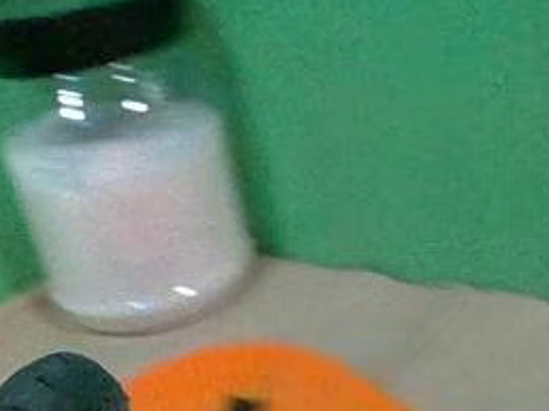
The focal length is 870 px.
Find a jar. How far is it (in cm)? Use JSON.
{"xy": [118, 165], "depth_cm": 41.2}
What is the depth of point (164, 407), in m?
0.374
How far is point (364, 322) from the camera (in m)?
0.431
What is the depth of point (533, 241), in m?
0.408
